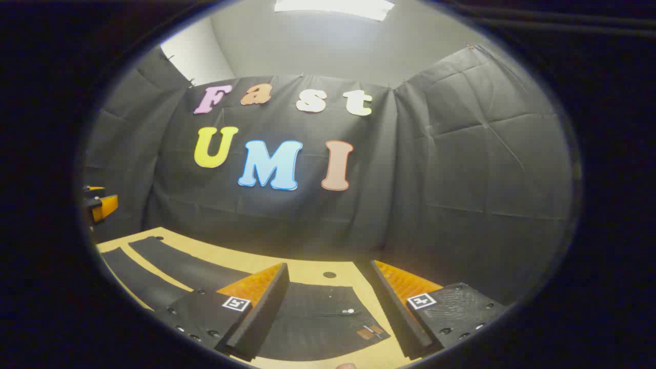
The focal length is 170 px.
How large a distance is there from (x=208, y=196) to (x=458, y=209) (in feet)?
3.400

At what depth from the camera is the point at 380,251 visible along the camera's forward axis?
74.7cm

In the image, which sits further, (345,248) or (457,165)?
(345,248)

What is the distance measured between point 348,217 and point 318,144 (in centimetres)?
38.7

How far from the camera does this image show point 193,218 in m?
0.619

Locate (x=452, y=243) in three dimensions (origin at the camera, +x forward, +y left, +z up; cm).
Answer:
(42.2, -43.2, -21.8)

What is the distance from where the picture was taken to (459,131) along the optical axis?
42.0 cm

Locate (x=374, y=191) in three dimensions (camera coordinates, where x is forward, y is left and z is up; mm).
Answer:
(715, -206, -13)

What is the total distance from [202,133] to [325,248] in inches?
35.05

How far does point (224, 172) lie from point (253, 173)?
5.78 inches

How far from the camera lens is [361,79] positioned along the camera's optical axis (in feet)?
2.302

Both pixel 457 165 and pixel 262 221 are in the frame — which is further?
pixel 262 221

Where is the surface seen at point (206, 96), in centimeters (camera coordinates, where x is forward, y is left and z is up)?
(56.8, 67.2, 58.0)

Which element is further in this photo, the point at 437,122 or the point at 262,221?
the point at 262,221

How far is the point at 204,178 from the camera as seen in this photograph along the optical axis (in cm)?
61.8

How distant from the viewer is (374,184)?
71.1cm

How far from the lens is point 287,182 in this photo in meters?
0.677

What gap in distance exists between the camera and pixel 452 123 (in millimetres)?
443

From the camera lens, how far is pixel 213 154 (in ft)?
2.037

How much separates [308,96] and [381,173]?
543 millimetres

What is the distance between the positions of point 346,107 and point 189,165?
847 millimetres
